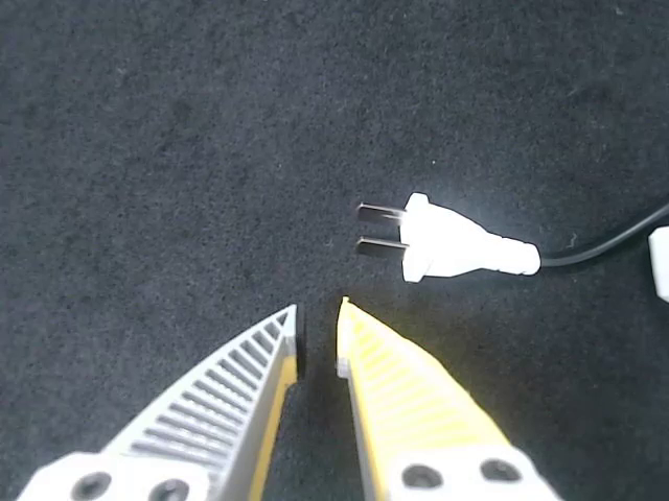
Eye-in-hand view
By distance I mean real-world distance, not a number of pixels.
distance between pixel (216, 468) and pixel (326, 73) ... 0.117 m
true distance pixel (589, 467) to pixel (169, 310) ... 0.130 m
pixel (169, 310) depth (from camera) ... 0.143 m
